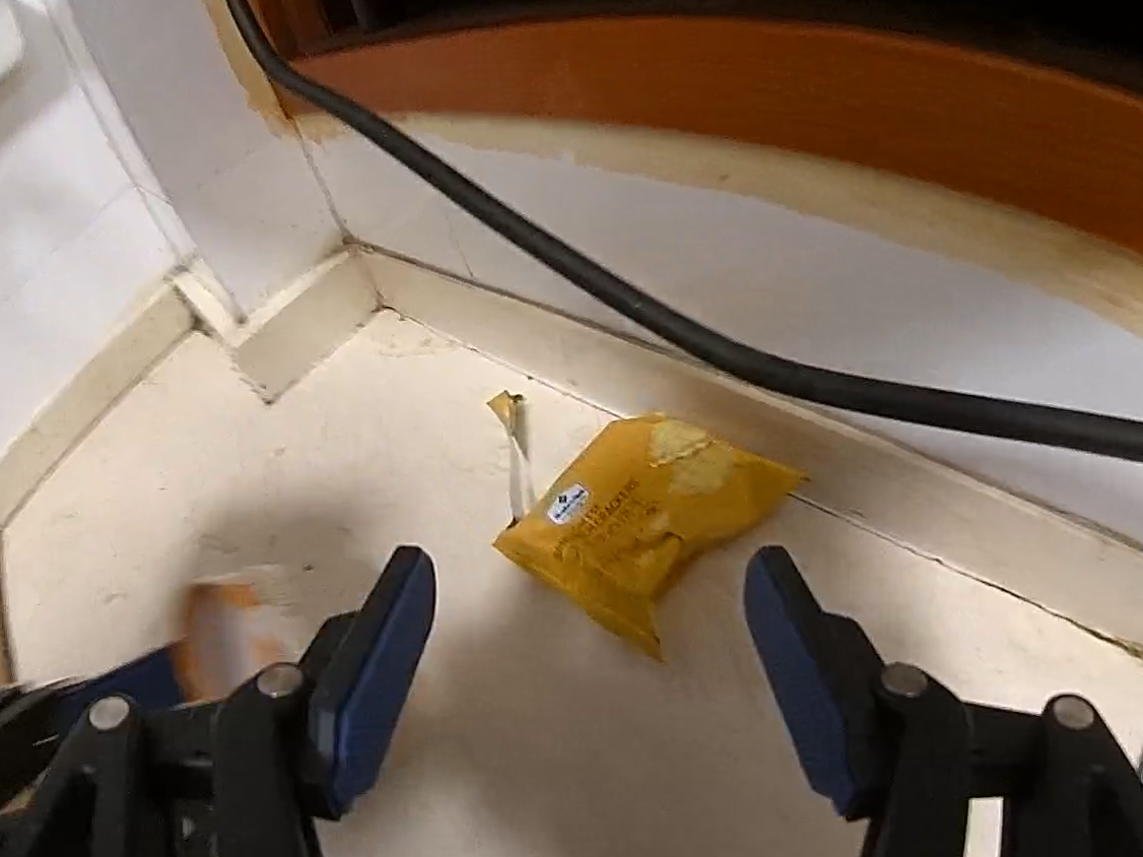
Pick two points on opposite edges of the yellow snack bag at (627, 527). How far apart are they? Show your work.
True span: about 6.8 cm
Edges: (569, 601), (707, 430)
Span in pixels = sqrt((707 - 569)^2 + (601 - 430)^2) = 220 px
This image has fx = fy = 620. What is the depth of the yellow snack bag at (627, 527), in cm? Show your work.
Depth = focal length * true span / span in pixels = 620 * 6.8 / 220 = 19.2 cm
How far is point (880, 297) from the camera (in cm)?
12.2
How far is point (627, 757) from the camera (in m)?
0.149
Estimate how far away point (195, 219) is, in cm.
24.8
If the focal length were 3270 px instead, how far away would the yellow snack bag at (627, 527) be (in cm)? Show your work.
Depth = focal length * true span / span in pixels = 3270 * 6.8 / 220 = 101.1 cm
